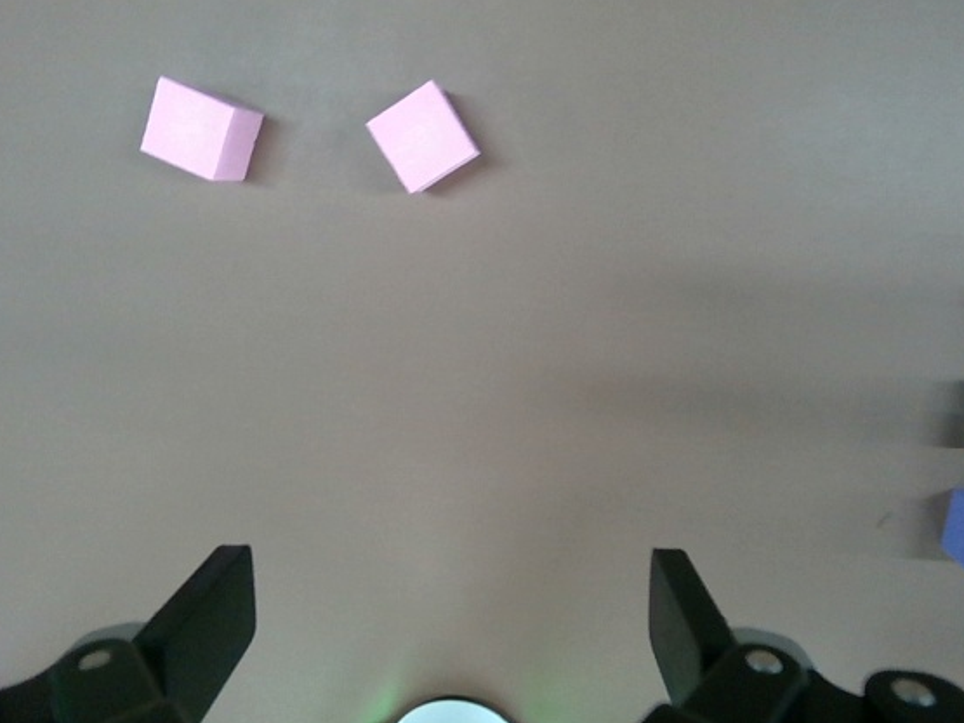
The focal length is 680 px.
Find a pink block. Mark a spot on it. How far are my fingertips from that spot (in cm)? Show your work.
Where the fingertips would meet: at (451, 587), depth ≈ 16.4 cm
Pink block: at (197, 132), depth ≈ 52.7 cm
Ahead = object depth − fingertip depth = 52.7 − 16.4 = 36.3 cm
Right of the fingertips ≈ -22.3 cm
Down from the fingertips ≈ -21.9 cm
Distance = √(ahead² + right² + down²) = √(36.3² + (-22.3)² + (-21.9)²) = 47.9 cm
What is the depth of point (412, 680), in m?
0.701
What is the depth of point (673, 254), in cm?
58.6
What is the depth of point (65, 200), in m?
0.606
